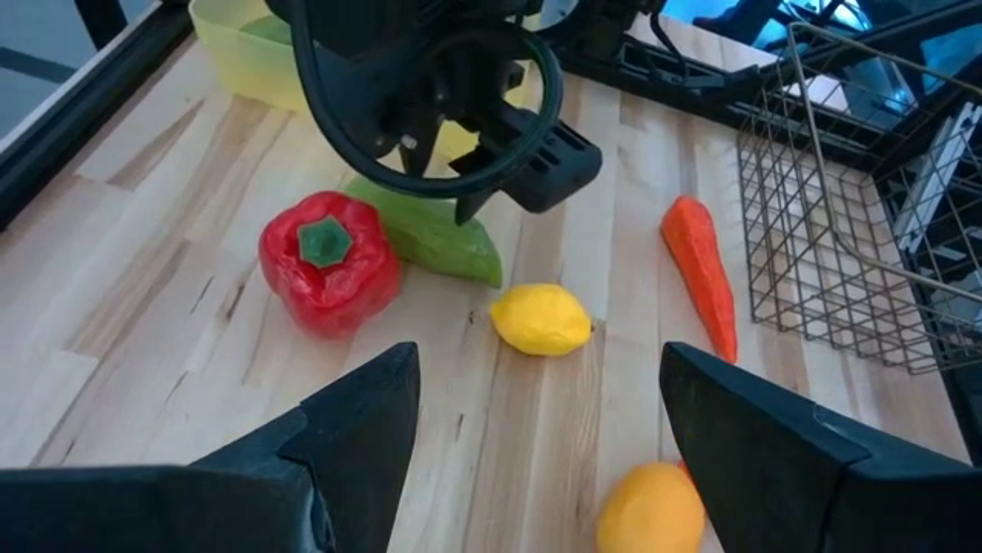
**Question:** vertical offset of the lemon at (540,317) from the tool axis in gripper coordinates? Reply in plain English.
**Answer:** In the tool frame, the vertical correction needed to align with the lemon at (540,317) is 77 millimetres down.

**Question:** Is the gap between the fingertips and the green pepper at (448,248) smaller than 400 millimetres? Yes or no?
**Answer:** Yes

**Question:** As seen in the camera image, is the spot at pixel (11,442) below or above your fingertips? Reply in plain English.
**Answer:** The spot at pixel (11,442) appears below the fingertips in the camera image.

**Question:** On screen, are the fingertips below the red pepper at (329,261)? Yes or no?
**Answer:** Yes.

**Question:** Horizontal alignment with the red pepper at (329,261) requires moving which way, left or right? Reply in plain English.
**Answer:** The red pepper at (329,261) lies to the gripper's left.

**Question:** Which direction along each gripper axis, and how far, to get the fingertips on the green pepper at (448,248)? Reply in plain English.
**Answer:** In the end effector's own frame, reaching the green pepper at (448,248) takes a move of 44 millimetres left, 43 millimetres down and 243 millimetres forward.

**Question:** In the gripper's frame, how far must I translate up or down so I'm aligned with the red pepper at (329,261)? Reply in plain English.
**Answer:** The TCP, moving up or down in the gripper's own frame to center on the red pepper at (329,261), needs to go 27 millimetres down.

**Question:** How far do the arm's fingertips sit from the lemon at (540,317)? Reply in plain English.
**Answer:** The Euclidean distance from the gripper fingertips to the lemon at (540,317) is 216 millimetres.

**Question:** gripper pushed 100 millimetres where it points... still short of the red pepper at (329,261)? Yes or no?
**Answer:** Yes

